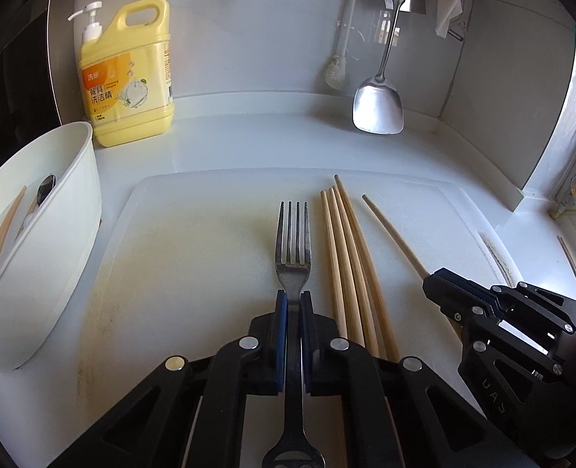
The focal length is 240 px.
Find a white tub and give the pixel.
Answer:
(74, 196)

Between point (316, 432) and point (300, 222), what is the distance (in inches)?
5.17

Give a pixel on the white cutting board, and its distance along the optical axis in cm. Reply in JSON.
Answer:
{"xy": [201, 227], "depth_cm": 16.5}

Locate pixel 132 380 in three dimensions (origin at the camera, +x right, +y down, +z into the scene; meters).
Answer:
(-0.085, 0.079, 0.089)

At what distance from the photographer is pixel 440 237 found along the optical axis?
0.183m

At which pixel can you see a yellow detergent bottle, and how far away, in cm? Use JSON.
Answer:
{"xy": [127, 77], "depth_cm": 20.6}

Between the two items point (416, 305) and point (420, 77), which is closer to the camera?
point (416, 305)

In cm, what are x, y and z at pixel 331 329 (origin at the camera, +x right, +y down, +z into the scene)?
(1.8, 3.8, 8.9)

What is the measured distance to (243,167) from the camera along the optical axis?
8.72 inches

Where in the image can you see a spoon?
(45, 186)

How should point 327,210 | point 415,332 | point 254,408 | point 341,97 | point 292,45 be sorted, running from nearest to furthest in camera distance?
point 254,408 → point 415,332 → point 327,210 → point 292,45 → point 341,97

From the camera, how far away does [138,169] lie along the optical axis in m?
0.230

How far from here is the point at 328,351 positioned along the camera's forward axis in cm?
7.4

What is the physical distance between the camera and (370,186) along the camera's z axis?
0.220m

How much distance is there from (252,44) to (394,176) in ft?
0.978

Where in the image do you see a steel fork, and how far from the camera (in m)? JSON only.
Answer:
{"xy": [293, 274], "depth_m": 0.141}

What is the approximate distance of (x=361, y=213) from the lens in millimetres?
190

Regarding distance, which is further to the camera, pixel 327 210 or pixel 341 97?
pixel 341 97

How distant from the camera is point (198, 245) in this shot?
0.154 m

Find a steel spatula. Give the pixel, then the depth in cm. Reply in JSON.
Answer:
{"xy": [377, 100], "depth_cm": 30.6}

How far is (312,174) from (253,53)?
255 millimetres

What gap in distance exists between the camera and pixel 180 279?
0.444 ft

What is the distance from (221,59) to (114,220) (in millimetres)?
296
